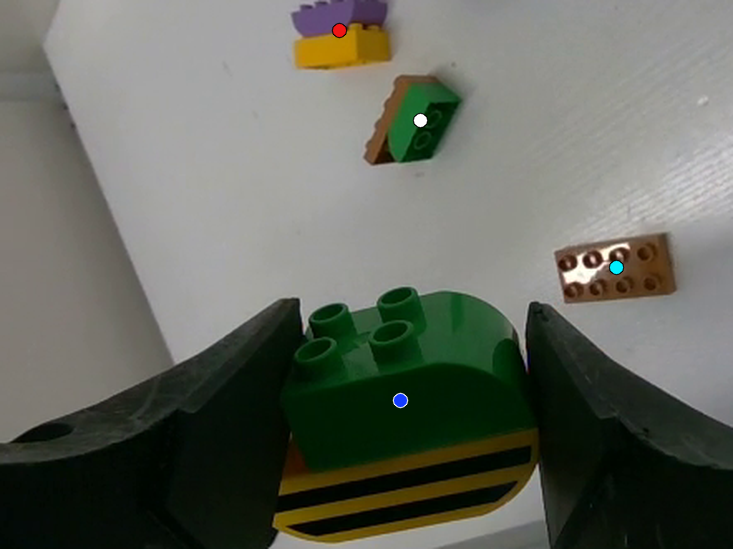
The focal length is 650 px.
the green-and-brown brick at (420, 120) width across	4.2 centimeters
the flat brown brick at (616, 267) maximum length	6.6 centimeters
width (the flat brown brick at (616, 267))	3.2 centimeters
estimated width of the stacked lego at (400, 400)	4.6 centimeters
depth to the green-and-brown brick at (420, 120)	39.5 centimeters
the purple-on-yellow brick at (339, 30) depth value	42.6 centimeters
